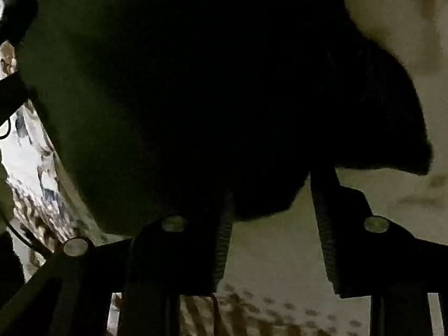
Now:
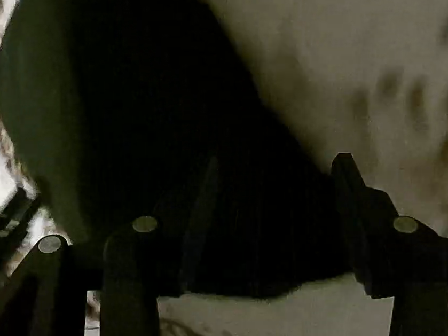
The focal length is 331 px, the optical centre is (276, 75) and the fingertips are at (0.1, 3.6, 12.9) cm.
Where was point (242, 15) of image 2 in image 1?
out of view
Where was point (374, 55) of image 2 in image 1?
out of view
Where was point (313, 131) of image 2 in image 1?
[381, 23]
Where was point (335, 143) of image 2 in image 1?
[402, 33]
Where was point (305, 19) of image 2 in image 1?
out of view
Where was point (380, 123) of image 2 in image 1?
[445, 19]
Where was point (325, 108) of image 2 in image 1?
out of view
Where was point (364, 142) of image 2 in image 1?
[431, 36]
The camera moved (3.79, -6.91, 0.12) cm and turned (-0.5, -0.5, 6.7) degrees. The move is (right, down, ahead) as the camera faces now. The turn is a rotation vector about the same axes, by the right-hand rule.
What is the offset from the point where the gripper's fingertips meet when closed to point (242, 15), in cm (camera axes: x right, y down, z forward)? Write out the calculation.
Same point in image 1: out of view, so can't triangulate
Estimated depth: about 18.7 cm
Right of the camera = (x - centre x) * depth / focal length = (242 - 276) * 18.7 / 331 = -1.9 cm
Down from the camera = (y - centre y) * depth / focal length = (15 - 75) * 18.7 / 331 = -3.4 cm
From the fingertips = (right, down, depth) - fingertips = (-1.9, -3.4, 18.7) - (0.1, 3.6, 12.9) = (-2.0, -7.0, 5.8) cm
Between the fingers? no
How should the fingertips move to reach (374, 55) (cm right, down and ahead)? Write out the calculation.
Same point in image 1: out of view, so can't triangulate
Estimated depth: about 16.3 cm
Right of the camera: about 5.0 cm
Down from the camera: about -1.1 cm
From the fingertips = (right, down, depth) - fingertips = (5.0, -1.1, 16.3) - (0.1, 3.6, 12.9) = (4.9, -4.7, 3.4) cm
Between the fingers? no
